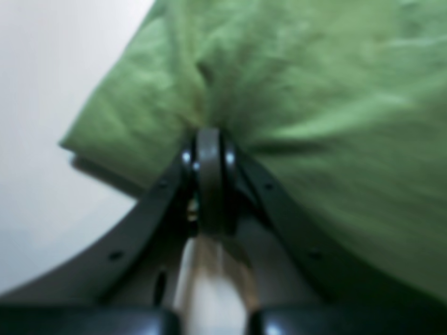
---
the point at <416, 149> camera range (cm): 12
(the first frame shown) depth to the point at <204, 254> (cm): 12
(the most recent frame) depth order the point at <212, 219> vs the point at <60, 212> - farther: point at <60, 212>
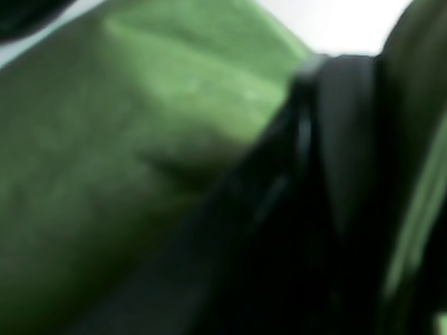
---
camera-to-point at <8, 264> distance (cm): 18
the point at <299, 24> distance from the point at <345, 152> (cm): 14
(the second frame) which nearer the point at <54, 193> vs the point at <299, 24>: point at <54, 193>
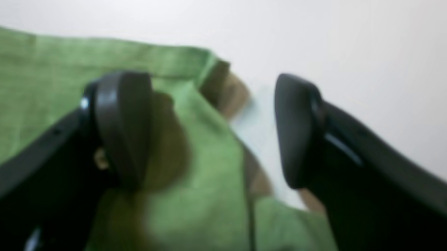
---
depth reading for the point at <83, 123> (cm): 8
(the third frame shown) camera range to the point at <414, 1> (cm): 12
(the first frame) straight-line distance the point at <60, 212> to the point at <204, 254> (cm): 8
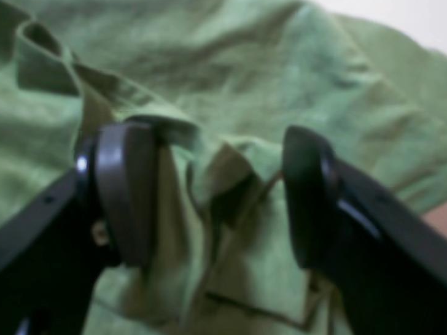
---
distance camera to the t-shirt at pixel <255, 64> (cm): 11
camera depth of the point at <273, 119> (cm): 12
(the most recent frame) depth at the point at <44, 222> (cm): 7
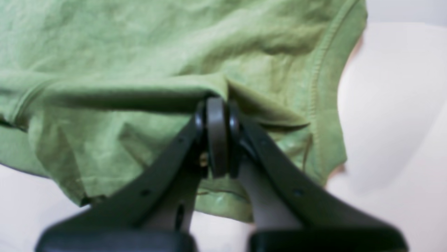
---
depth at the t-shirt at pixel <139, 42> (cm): 15
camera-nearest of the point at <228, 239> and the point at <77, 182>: point at <77, 182>
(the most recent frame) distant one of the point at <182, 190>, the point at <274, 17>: point at <274, 17>
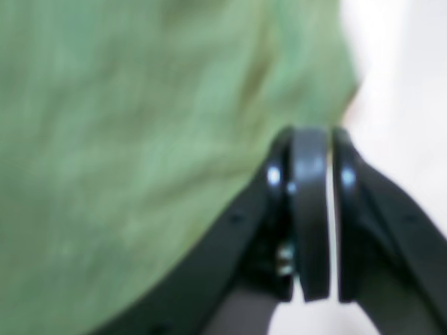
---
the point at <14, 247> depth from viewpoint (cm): 19
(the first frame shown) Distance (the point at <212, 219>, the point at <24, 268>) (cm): 11
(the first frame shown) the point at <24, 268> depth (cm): 13
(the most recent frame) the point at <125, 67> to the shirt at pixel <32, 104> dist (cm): 4
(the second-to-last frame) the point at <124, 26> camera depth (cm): 15
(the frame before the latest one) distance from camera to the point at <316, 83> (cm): 16
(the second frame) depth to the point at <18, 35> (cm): 21
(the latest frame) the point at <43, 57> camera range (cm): 19
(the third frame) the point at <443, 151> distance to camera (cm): 12
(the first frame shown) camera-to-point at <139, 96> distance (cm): 12
